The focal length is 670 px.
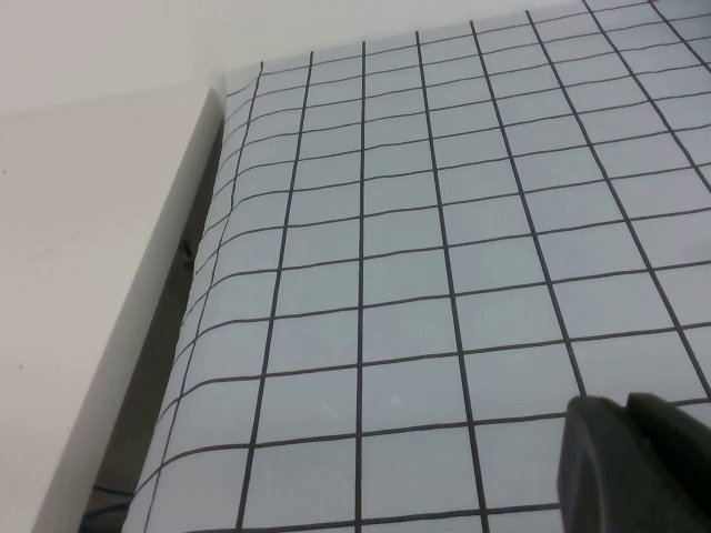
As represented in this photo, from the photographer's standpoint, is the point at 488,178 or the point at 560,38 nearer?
the point at 488,178

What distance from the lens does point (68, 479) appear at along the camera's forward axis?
315 mm

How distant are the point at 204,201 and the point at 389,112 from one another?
0.161 metres

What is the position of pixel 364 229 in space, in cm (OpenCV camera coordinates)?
(0.4, -2.5, 39.7)

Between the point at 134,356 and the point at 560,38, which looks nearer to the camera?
the point at 134,356

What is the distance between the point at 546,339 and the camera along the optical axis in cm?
30.8

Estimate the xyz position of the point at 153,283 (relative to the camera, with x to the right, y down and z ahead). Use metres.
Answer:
(-0.130, 0.007, 0.431)

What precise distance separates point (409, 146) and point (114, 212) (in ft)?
0.684

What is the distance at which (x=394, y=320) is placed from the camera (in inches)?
13.14

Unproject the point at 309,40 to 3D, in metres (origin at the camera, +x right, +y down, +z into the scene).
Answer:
(-0.044, -0.211, 0.616)

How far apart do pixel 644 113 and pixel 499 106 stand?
9.6cm

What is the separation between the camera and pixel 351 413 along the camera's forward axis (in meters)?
0.295

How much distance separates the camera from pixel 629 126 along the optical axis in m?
0.427

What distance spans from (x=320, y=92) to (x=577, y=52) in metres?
0.201

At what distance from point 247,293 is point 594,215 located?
0.194 meters

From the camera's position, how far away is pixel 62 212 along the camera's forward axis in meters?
0.481

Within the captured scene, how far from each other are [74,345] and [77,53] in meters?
0.358

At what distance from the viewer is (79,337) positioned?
1.229ft

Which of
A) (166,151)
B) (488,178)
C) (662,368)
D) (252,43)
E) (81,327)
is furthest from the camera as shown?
(252,43)

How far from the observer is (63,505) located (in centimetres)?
30.7

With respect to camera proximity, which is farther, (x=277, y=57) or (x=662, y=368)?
(x=277, y=57)

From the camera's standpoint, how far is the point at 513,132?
44.8 centimetres

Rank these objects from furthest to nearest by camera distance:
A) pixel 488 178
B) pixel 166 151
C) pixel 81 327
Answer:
pixel 166 151, pixel 488 178, pixel 81 327
